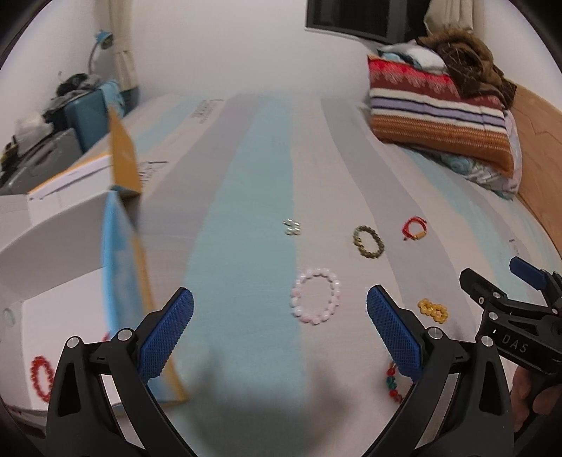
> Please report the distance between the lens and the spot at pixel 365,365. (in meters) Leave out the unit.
0.200
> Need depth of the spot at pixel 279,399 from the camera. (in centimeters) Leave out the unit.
17.5
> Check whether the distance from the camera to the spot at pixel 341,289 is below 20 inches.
Yes
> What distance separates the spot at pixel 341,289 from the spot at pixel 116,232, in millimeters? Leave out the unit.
279
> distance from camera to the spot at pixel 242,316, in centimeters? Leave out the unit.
23.8
